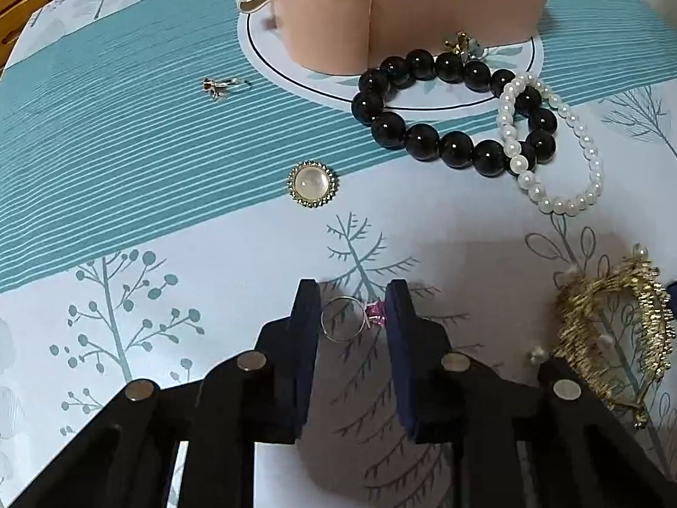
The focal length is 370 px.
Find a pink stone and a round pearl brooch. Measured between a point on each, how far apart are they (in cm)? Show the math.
Pink stone: at (349, 316), depth ≈ 12.7 cm
Round pearl brooch: at (313, 185), depth ≈ 15.2 cm
Offset across the image ≈ 5.0 cm
Depth offset = 15.2 − 12.7 = 2.5 cm
Distance = √(offset across the image² + depth offset²) = √(5.0² + 2.5²) = 5.6 cm
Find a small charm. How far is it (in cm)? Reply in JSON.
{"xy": [463, 44], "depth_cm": 18.4}
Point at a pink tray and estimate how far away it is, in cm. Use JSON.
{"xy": [409, 15], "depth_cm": 16.4}
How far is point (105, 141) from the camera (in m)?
0.17
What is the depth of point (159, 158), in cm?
16.2
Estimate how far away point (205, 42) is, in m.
0.20
